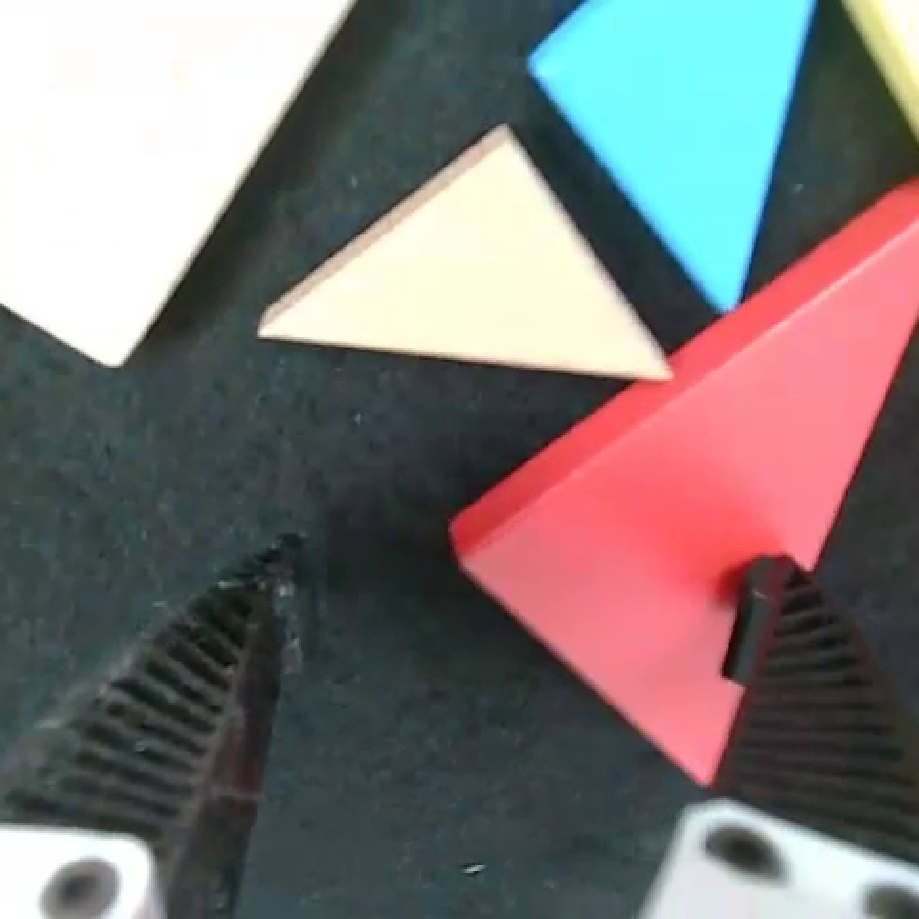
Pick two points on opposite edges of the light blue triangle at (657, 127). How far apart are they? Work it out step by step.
Actual size ≈ 2.6 cm
Opposite edges: (550, 100), (775, 157)
Size in pixels = √((775 - 550)² + (157 - 100)²) = 232 px
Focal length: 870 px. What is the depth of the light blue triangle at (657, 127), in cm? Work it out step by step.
Depth = focal length · actual size / size in pixels = 870 · 2.6 / 232 = 9.8 cm
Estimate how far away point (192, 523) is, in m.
0.124
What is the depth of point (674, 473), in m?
0.111
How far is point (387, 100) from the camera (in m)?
0.093
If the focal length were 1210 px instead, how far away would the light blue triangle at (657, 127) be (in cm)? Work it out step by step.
Depth = focal length · actual size / size in pixels = 1210 · 2.6 / 232 = 13.6 cm
